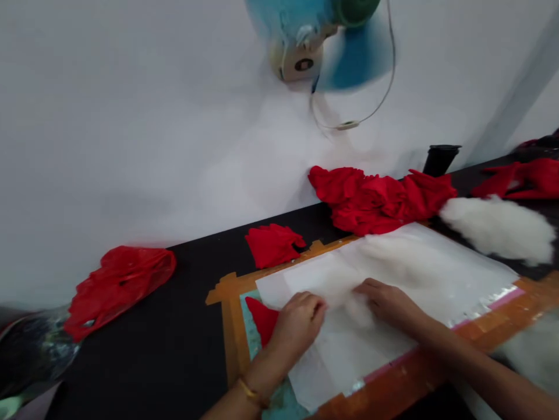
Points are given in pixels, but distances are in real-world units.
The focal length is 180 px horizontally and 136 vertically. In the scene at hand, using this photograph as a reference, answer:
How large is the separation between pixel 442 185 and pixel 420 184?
56 mm

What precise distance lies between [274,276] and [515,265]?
1.824ft

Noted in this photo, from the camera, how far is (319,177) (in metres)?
0.57

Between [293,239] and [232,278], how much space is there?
203 mm

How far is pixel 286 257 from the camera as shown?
48.3cm

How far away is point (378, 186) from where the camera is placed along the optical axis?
1.594 ft

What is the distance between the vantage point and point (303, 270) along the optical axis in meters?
0.46

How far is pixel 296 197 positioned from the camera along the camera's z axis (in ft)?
2.19

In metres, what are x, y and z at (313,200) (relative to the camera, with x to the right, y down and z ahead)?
(0.128, -0.049, 0.669)

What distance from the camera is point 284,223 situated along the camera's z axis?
91.2cm

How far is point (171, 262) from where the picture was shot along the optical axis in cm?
56.7

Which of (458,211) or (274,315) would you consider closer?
(274,315)

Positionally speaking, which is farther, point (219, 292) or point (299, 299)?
point (219, 292)

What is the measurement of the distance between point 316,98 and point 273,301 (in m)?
0.65

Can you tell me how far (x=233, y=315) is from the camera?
41.1 centimetres

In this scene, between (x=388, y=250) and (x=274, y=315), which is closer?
(x=274, y=315)

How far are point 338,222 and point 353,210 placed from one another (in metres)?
0.06

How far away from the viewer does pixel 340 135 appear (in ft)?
1.77

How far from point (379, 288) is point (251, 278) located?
306mm

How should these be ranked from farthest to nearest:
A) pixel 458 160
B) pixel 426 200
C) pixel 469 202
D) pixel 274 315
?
1. pixel 458 160
2. pixel 426 200
3. pixel 469 202
4. pixel 274 315

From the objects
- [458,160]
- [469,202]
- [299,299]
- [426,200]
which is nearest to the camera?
[299,299]

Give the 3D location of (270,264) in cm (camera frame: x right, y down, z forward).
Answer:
(-2.0, 18.3, 47.2)

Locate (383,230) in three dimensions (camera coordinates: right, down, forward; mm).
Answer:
(300, 76, 489)
